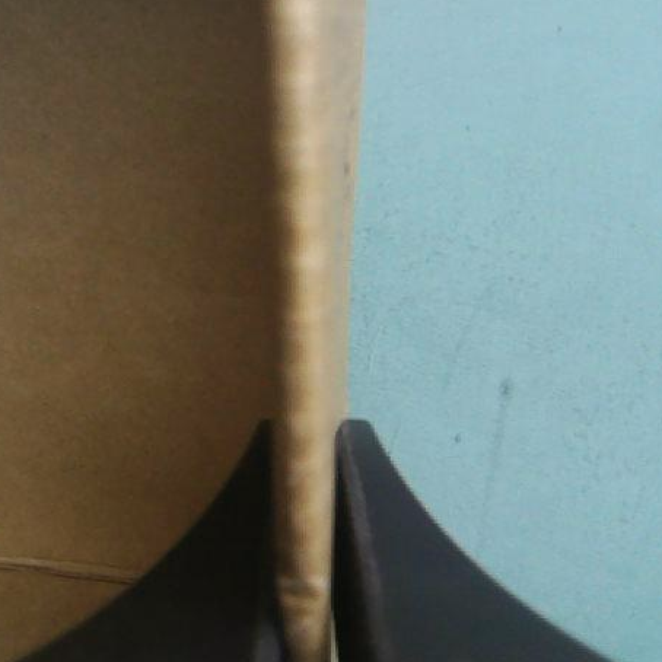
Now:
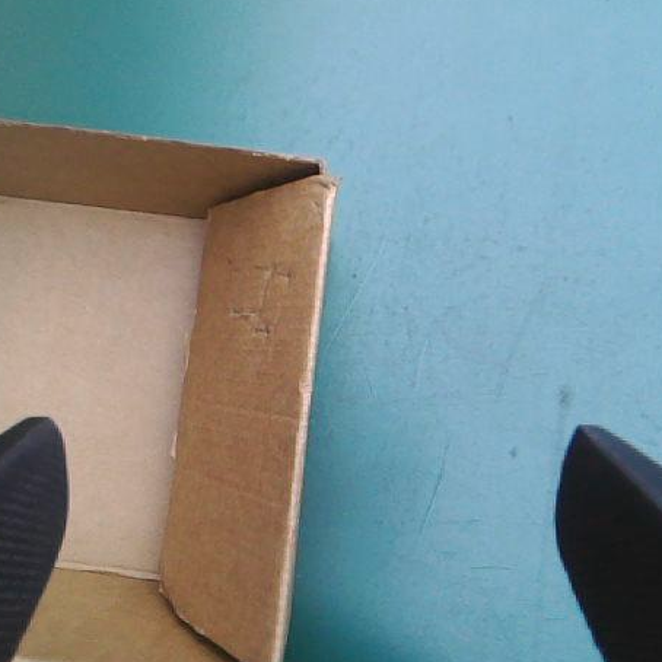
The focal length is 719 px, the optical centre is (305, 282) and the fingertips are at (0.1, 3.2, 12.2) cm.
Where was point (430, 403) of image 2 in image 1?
[382, 387]
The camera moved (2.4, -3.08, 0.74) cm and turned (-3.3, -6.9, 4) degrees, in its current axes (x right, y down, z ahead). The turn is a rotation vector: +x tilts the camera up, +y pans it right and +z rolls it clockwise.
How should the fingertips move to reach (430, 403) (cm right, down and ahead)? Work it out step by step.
Match in image 1: (382, 387)
Lens distortion: small
Corrected for the turn = (382, 387) rotated by (3.3, 6.9, -4) degrees = (476, 338)
Shift in y = 338 - 403 = -65 px
Pixels from centre = 338 - 282 = 56 px
Depth = (focal length · move down - pixels from centre · move ahead) / shift = (719 · (-3.08) - 56 · 0.74) / (-65) = (-2214.52 - 41.44) / (-65) = -2255.96 / (-65) = 34.7 cm
Right of the camera = (x - centre x) · depth / focal length = (430 - 305) · 34.7 / 719 = 6.0 cm
Down from the camera = (y - centre y) · depth / focal length = (403 - 282) · 34.7 / 719 = 5.8 cm
From the fingertips = (right, down, depth) - fingertips = (6.0, 5.8, 34.7) - (0.1, 3.2, 12.2) = (5.9, 2.6, 22.5) cm
Would the fingertips close on that exact spot? no
